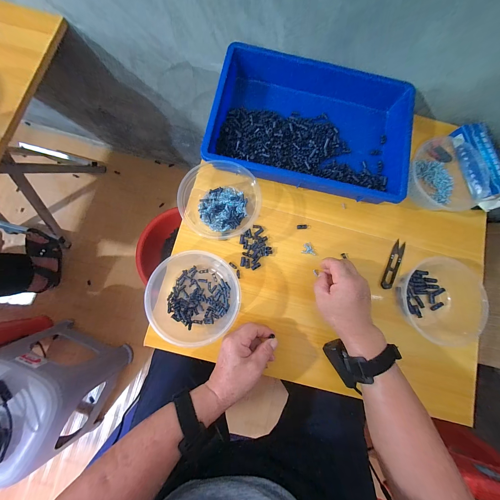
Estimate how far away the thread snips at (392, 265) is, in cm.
41.7
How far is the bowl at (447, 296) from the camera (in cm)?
39.2
